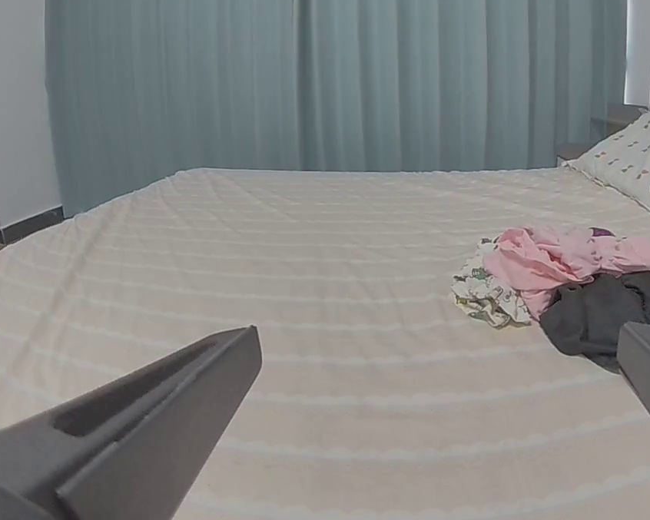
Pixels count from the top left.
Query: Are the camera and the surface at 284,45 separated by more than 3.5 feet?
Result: yes
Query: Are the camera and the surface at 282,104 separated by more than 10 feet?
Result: no
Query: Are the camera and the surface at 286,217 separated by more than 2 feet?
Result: yes
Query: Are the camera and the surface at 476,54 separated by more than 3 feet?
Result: yes
